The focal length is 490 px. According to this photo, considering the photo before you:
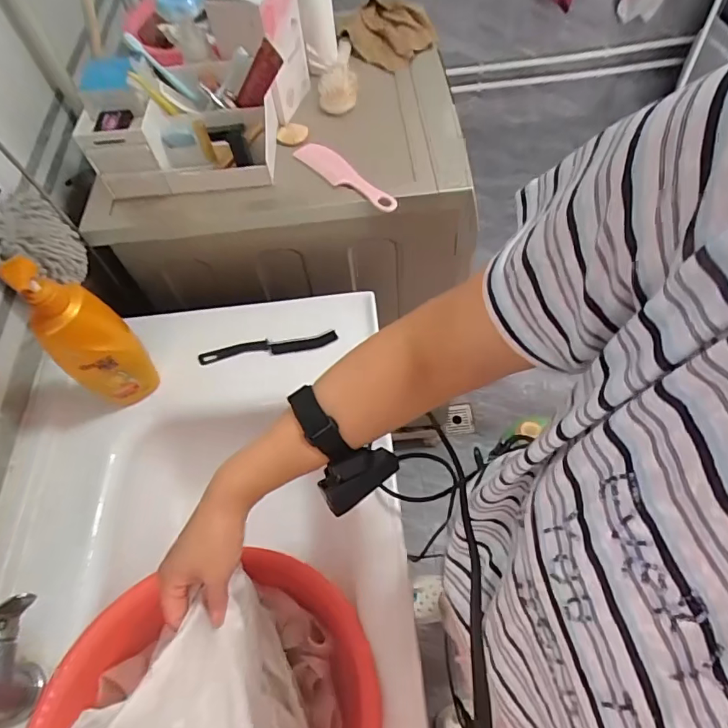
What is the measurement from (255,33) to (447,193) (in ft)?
1.128

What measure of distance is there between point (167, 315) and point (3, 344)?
0.215 meters

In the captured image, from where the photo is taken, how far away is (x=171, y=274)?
0.819 m

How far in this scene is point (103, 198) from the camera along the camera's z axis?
735mm

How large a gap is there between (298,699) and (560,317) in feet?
1.745

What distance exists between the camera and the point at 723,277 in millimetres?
182

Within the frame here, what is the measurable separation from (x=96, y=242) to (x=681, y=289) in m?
0.778

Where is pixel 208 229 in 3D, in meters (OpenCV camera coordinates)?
(-0.236, -0.203, 0.743)

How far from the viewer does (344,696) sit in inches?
21.23

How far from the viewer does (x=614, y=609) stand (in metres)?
0.218

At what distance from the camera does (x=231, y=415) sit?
72.9 centimetres

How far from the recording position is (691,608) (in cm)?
19.4

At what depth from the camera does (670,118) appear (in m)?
0.196

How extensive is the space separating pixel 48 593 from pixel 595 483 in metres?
0.709

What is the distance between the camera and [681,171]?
19.0 centimetres

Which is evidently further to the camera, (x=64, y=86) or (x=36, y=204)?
(x=64, y=86)

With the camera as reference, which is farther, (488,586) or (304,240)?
(304,240)

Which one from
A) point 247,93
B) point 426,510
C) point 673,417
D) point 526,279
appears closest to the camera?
point 673,417

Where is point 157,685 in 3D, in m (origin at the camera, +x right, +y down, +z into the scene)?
(-0.163, 0.254, 0.388)

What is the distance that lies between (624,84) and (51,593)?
222.0 cm

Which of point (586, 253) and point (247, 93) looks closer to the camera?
point (586, 253)

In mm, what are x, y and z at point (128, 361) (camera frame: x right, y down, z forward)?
(-314, -3, 654)

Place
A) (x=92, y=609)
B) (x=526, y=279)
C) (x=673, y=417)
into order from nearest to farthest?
(x=673, y=417)
(x=526, y=279)
(x=92, y=609)
